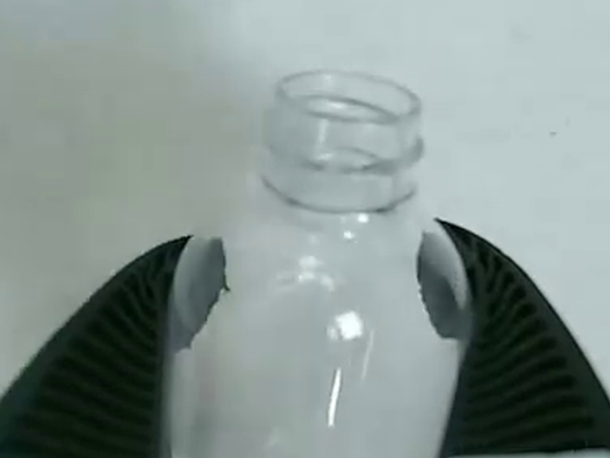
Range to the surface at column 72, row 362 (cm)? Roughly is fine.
Roughly 10 cm.
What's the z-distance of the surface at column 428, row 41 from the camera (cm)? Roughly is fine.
Roughly 15 cm.
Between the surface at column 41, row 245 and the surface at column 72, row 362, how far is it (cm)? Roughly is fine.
Roughly 6 cm.
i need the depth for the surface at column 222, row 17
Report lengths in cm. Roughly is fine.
Roughly 14 cm.
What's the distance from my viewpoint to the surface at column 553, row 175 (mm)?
Roughly 163 mm.
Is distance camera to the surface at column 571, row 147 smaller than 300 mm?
Yes.
